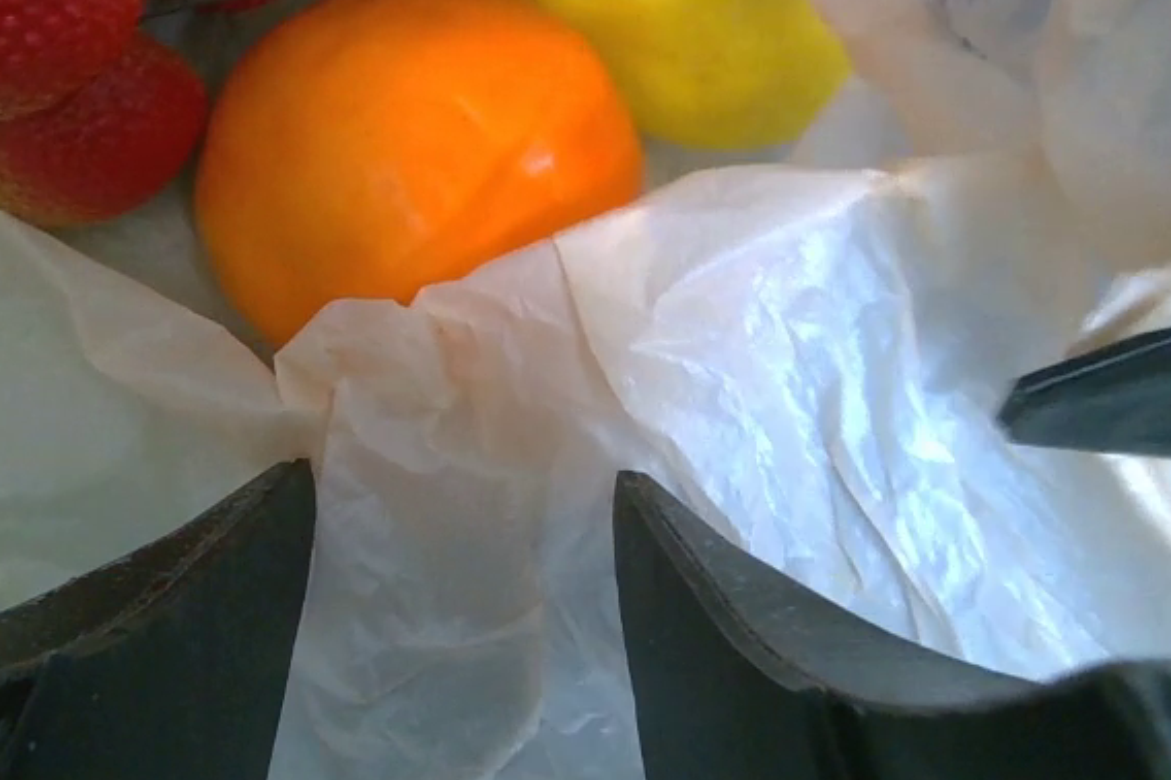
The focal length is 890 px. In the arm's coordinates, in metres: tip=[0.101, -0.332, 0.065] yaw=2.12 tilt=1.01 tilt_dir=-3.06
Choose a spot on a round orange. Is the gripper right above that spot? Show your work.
Round orange: pixel (419, 139)
Where the gripper would land: (462, 485)
Gap right in the picture ≈ -0.008 m
Gap up in the picture ≈ 0.056 m
Picture right, in the arm's axes = (cos(yaw), sin(yaw)) = (cos(2.12), sin(2.12)) = (-0.522, 0.853)
Picture up, in the arm's axes = (-sin(yaw), cos(yaw)) = (-0.853, -0.522)
Move = gap right · picture right + gap up · picture up = -0.008 · (-0.522, 0.853) + 0.056 · (-0.853, -0.522) = (-0.044, -0.036) m
New position = tip + move = (0.101, -0.332) + (-0.044, -0.036) = (0.057, -0.368) m
Length of the move = √((-0.044)² + (-0.036)²) = 0.057 m
Lined up (within 0.02 m)? 0.057 ≥ 0.02, so no
